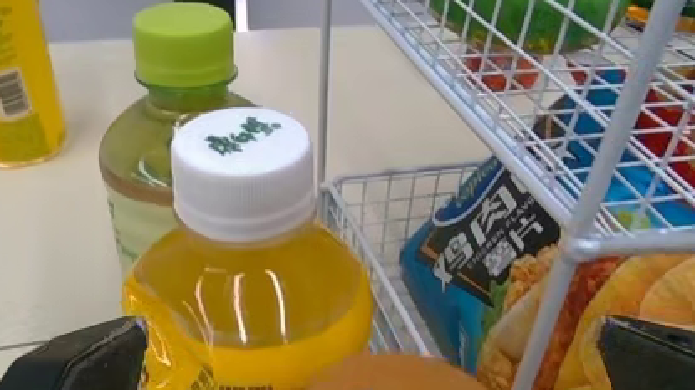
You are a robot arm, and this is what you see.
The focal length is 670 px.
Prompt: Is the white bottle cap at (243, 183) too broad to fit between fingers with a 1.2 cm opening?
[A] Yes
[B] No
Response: [A] Yes

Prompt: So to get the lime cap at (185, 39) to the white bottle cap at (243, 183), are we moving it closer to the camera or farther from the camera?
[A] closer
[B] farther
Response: [A] closer

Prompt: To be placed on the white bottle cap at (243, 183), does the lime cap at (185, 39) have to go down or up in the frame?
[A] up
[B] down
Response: [B] down

